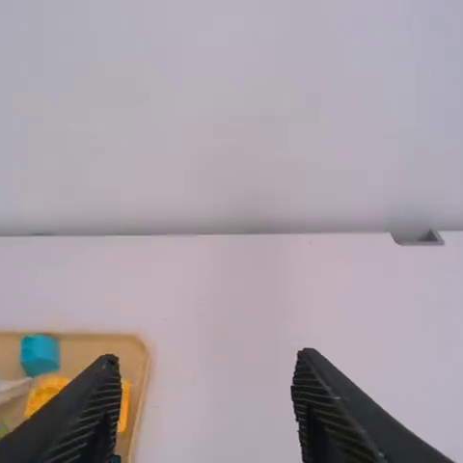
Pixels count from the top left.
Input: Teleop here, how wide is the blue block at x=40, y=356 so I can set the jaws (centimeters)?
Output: I'd say 4.0 cm.
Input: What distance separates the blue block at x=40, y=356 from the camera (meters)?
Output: Approximately 0.388 m.
